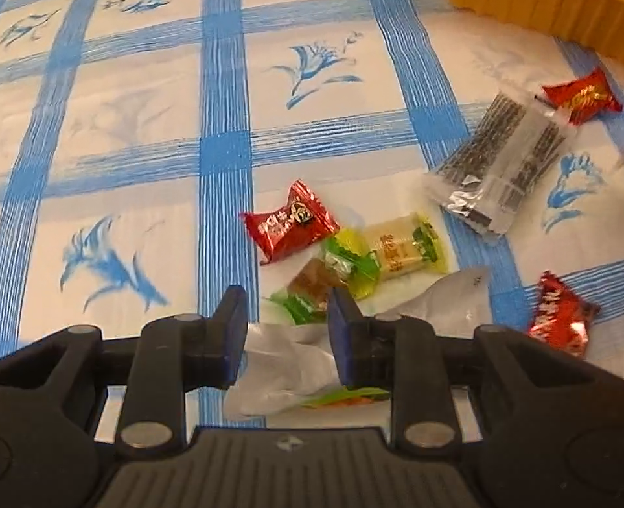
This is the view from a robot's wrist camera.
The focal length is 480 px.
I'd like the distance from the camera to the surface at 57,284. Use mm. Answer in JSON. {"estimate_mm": 217}
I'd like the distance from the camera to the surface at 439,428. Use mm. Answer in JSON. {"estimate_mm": 67}
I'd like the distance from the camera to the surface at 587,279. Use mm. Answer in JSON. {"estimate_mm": 200}
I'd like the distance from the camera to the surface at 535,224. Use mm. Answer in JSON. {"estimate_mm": 215}
